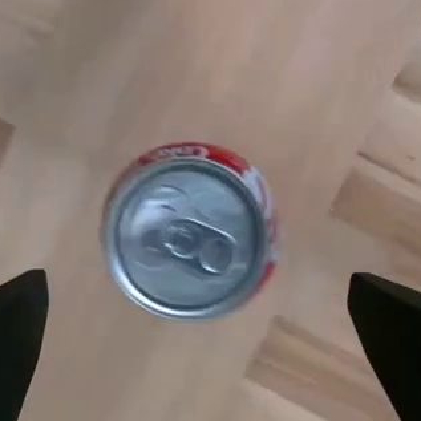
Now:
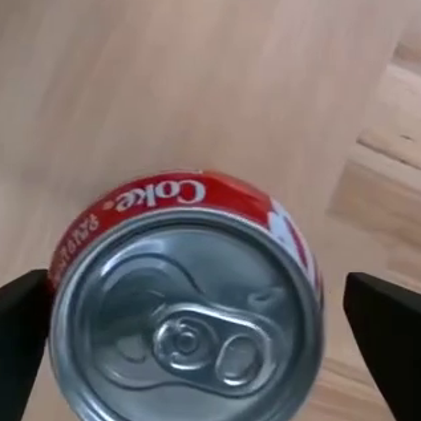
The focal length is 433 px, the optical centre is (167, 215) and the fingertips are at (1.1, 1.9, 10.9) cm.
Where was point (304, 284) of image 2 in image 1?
[260, 215]
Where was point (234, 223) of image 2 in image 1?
[222, 171]
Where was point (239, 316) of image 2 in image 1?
[220, 228]
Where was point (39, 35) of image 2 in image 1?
[118, 58]
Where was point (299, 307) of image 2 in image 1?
[256, 229]
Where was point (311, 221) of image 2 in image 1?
[315, 218]
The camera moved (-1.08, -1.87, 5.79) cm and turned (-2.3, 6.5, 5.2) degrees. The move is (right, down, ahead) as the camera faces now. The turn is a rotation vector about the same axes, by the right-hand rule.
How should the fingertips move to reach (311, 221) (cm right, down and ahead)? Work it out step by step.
Same point in image 1: (315, 218)
Lens distortion: small
With the camera's turn undone = (315, 218) rotated by (2.3, -6.5, -5.2) degrees = (261, 190)
Disparity in x = 261 - 311 = -50 px
Pixels from centre = 261 - 167 = 94 px
Depth = (focal length * move right - pixels from centre * move ahead) / disparity = (433 * (-1.08) - 94 * 5.79) / (-50) = (-467.64 - 544.26) / (-50) = -1011.9 / (-50) = 20.2 cm
Right of the camera = (x - centre x) * depth / focal length = (311 - 167) * 20.2 / 433 = 6.7 cm
Down from the camera = (y - centre y) * depth / focal length = (221 - 215) * 20.2 / 433 = 0.3 cm
From the fingertips = (right, down, depth) - fingertips = (6.7, 0.3, 20.2) - (1.1, 1.9, 10.9) = (5.6, -1.6, 9.3) cm
Would the fingertips close on that exact spot? no
